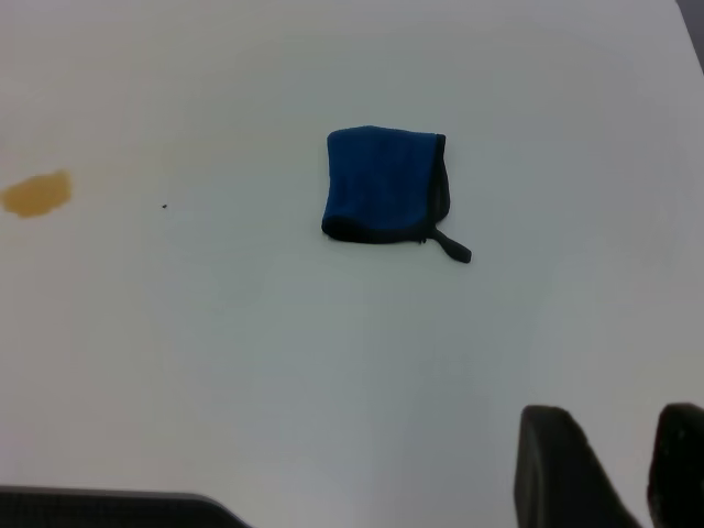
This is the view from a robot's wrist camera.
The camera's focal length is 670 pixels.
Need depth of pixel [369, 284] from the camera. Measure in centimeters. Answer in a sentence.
From where the picture was taken, pixel [369, 284] is about 54.6 cm away.
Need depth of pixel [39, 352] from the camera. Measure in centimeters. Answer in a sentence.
From where the picture was taken, pixel [39, 352] is about 51.4 cm away.
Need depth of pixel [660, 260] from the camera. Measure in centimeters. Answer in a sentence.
From where the picture was taken, pixel [660, 260] is about 55.9 cm away.
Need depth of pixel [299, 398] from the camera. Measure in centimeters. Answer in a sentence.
From where the picture was taken, pixel [299, 398] is about 49.4 cm away.
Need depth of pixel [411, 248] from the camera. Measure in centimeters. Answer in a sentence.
From where the picture was taken, pixel [411, 248] is about 56.5 cm away.
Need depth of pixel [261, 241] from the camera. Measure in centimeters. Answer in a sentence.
From where the picture was taken, pixel [261, 241] is about 56.8 cm away.
